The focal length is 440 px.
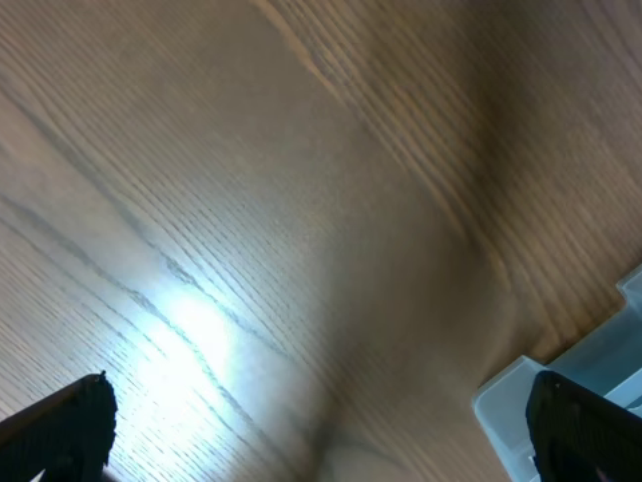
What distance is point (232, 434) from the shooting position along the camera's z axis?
392 millimetres

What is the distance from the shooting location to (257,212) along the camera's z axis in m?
0.36

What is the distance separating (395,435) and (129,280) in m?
0.28

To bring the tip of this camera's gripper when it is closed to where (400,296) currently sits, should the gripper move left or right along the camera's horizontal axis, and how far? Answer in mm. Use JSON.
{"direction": "right", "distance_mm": 73}

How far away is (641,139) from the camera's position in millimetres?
377

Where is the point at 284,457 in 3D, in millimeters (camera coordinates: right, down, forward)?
(-34, 200, 399)

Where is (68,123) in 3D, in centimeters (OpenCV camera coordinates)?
(-20.5, -9.5, 34.6)

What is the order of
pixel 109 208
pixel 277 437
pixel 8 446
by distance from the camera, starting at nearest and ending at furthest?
pixel 8 446
pixel 109 208
pixel 277 437

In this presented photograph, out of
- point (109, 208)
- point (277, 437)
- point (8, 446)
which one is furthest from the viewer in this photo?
point (277, 437)

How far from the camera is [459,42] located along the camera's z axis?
356mm

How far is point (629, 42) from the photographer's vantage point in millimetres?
365

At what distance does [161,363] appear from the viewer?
0.38m

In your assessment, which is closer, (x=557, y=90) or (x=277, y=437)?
(x=557, y=90)

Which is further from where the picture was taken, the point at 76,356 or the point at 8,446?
the point at 76,356

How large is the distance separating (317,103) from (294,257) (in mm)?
129

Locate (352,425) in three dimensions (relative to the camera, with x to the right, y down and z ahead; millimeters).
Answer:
(29, 169, 398)

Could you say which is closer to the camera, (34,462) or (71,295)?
(34,462)

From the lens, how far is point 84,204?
356mm

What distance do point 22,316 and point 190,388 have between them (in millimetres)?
157

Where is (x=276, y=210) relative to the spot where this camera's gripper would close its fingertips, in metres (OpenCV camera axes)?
(-0.035, -0.059, 0.271)

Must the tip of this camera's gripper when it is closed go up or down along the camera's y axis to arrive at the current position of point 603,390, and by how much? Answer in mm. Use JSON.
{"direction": "down", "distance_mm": 72}

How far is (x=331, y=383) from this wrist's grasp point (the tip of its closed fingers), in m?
0.31

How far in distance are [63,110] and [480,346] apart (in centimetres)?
40.9

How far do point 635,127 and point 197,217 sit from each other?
0.38m

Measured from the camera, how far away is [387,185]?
369 mm

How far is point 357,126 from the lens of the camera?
360 millimetres

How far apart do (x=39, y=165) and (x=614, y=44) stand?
0.49 metres
